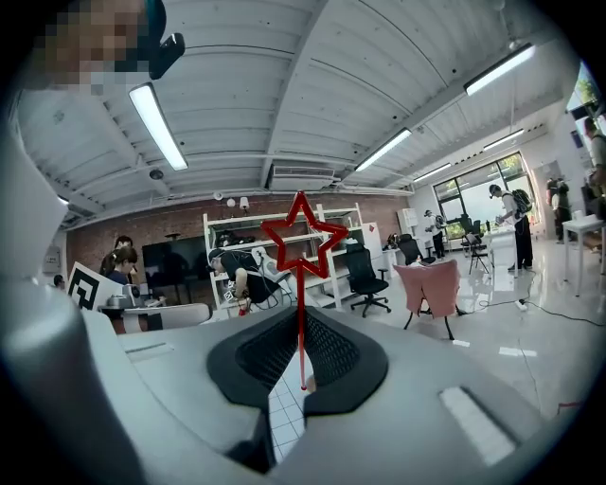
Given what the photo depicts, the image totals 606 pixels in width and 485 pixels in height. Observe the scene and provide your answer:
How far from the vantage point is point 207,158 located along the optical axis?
5.245ft

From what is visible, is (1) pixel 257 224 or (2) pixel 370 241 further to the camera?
(2) pixel 370 241

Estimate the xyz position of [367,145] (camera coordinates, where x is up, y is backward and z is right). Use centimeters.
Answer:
(175.1, -228.5, 122.0)

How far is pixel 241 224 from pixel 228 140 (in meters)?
1.376

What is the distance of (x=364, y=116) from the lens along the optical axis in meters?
1.606

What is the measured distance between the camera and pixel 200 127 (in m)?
1.264

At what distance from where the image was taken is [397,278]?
10.069ft

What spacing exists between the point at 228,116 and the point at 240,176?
4.736ft

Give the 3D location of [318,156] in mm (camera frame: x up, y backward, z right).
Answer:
(1540, -2482, 291)

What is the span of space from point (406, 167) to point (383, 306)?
372.0cm

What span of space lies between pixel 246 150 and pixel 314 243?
2220mm

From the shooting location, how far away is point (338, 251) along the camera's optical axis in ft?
9.120

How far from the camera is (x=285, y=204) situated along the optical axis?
10.251ft

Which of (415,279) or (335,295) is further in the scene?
(335,295)

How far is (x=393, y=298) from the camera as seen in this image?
218.3cm

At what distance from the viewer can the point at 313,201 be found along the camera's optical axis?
339.1cm

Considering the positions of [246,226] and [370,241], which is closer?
[246,226]
